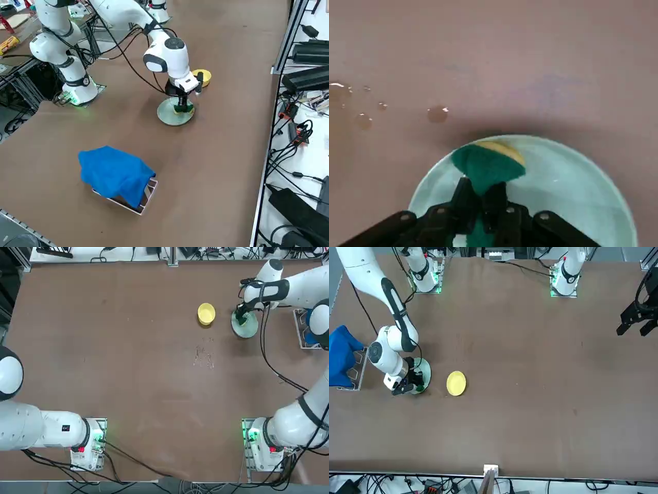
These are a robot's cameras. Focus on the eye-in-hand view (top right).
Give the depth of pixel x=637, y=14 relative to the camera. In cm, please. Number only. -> 15.0
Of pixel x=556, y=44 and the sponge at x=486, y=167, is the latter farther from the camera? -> No
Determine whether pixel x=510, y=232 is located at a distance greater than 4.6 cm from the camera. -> Yes
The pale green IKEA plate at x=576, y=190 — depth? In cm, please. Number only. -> 16.2
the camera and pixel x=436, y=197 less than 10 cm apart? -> No
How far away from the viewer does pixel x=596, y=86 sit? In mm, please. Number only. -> 158
